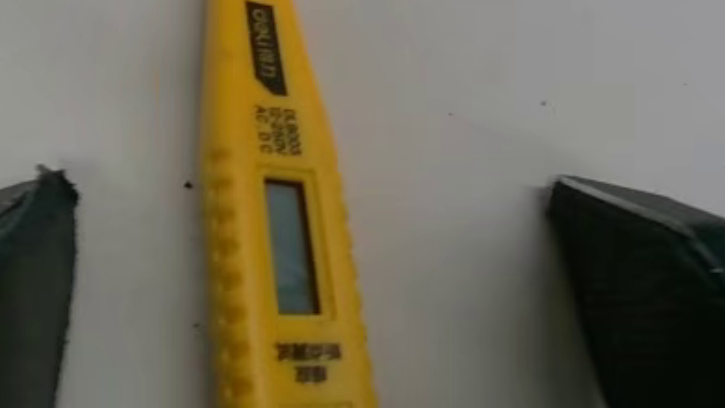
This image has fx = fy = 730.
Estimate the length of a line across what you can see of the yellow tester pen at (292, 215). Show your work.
Actual span ≈ 1.9 cm
Opposite edges: (202, 231), (343, 207)
Apparent span = √((343 - 202)² + (231 - 207)²) = 143 px
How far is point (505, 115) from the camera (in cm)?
10.9
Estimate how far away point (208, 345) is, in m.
0.092
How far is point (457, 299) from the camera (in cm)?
9.8
